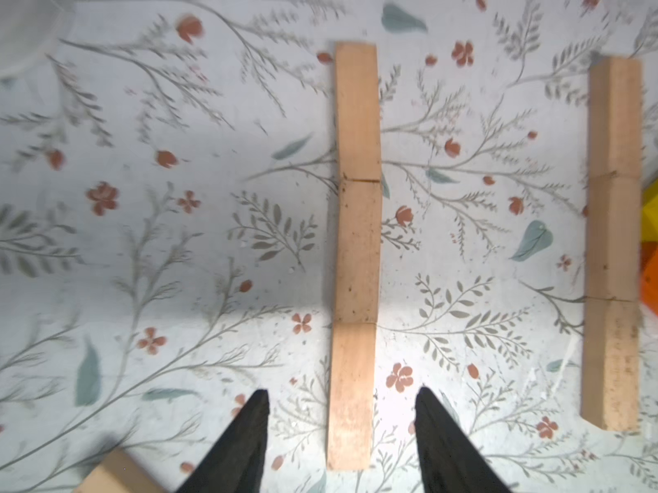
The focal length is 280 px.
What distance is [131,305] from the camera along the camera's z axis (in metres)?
0.157

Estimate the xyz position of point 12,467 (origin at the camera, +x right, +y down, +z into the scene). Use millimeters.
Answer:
(-162, 106, 150)

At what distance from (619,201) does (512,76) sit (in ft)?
0.332

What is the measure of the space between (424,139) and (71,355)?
0.231 m

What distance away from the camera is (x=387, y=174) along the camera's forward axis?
0.560ft

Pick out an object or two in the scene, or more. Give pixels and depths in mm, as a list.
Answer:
- column (355, 256): 154 mm

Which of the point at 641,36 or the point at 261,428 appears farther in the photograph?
the point at 641,36

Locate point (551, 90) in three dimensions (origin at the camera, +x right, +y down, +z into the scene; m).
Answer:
(0.151, -0.099, 0.181)

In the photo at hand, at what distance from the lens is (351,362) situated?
153 mm

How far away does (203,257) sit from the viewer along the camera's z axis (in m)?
0.161

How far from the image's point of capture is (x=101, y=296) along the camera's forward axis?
0.512ft

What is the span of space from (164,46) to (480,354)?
256mm

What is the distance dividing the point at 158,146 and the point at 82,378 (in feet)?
0.409

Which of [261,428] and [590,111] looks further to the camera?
[590,111]

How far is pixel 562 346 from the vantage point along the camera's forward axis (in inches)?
6.90

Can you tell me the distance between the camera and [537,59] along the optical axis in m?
0.181

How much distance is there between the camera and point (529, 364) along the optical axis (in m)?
0.173

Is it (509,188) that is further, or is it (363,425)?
(509,188)
